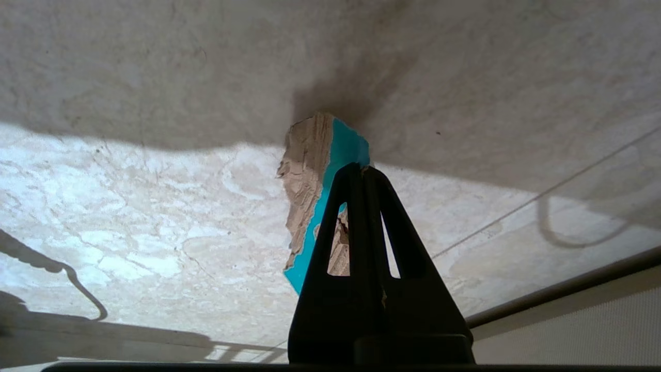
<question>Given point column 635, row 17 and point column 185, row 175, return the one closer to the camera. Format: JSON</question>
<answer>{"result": "point column 635, row 17"}</answer>
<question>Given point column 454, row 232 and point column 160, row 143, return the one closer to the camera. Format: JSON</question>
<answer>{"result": "point column 160, row 143"}</answer>
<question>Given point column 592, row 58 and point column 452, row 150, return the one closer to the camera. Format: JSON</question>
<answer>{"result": "point column 592, row 58"}</answer>
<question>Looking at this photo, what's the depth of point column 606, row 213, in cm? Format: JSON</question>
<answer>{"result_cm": 20.4}</answer>
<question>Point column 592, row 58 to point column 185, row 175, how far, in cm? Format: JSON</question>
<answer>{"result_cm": 18.7}</answer>
